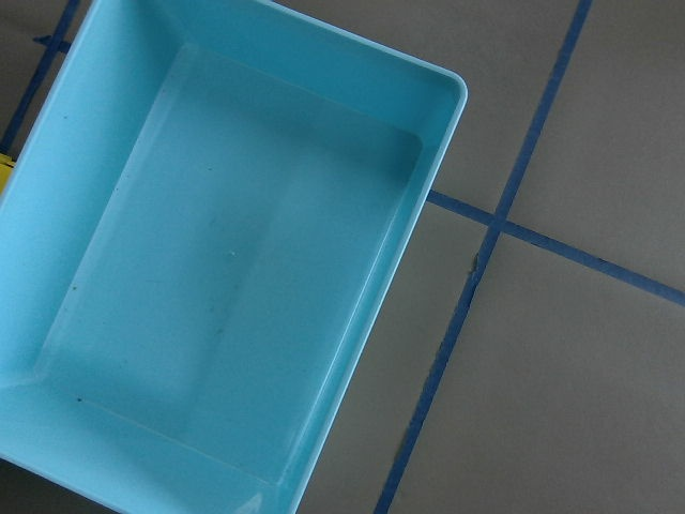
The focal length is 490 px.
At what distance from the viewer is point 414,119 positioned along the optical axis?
38.3cm

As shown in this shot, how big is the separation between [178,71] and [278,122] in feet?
0.319

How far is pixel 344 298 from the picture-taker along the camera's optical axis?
40.2 cm

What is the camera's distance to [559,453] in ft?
1.282

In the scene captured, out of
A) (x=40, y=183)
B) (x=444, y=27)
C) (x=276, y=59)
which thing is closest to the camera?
(x=40, y=183)

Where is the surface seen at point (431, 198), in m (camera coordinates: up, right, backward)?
(0.047, 0.073, -0.409)

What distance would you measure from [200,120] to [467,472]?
0.360m

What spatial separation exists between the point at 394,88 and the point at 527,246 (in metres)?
0.168

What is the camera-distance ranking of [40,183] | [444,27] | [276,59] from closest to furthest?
[40,183], [276,59], [444,27]

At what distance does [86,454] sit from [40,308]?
0.122 m

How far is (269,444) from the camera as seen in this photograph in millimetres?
394

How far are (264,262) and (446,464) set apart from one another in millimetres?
217

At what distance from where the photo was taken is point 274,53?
0.382m

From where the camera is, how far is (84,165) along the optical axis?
14.42 inches

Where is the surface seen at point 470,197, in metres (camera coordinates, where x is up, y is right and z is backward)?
(0.048, 0.104, -0.408)

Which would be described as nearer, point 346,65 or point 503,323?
point 346,65

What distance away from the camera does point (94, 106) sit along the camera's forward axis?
35.3cm

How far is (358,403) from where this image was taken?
1.302 ft

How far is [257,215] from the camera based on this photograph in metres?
0.409

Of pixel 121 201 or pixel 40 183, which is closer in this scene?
pixel 40 183

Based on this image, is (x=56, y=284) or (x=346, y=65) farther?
(x=56, y=284)

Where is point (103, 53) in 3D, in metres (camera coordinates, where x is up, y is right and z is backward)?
(0.140, -0.166, -0.341)

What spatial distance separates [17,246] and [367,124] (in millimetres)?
273
